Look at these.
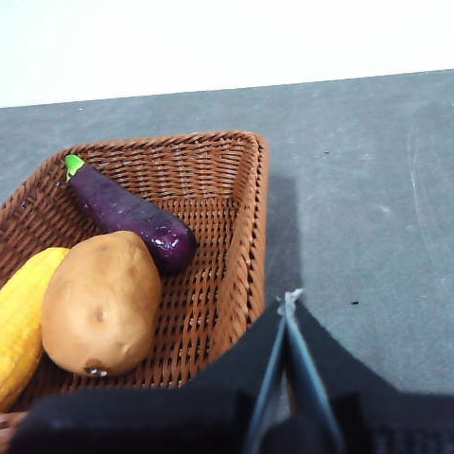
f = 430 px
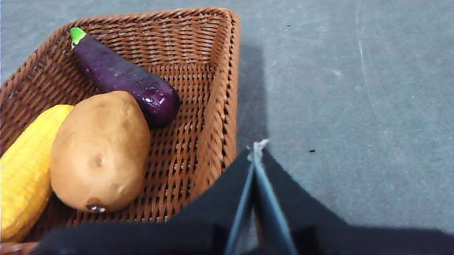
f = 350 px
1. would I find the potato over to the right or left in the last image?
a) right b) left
b) left
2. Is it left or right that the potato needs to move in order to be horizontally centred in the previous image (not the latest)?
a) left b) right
b) right
